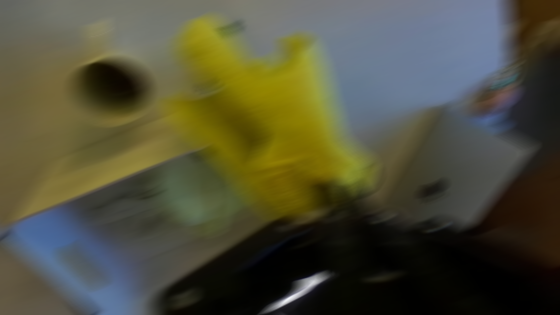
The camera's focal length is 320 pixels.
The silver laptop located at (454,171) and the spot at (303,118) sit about five hundred twenty-four millimetres from each other.
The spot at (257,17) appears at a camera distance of four hundred eighty-seven millimetres.
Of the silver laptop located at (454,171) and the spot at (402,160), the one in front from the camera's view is the silver laptop located at (454,171).
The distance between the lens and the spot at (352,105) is six hundred twenty-two millimetres.
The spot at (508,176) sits five hundred two millimetres from the camera.
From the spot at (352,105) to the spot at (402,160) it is two hundred eleven millimetres.
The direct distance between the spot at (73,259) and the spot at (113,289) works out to one hundred eight millimetres.
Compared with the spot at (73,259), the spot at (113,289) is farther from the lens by seventy-three millimetres.
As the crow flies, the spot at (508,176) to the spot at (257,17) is four hundred sixty-one millimetres.
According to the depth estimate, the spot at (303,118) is one hundred seventy-eight millimetres from the camera.
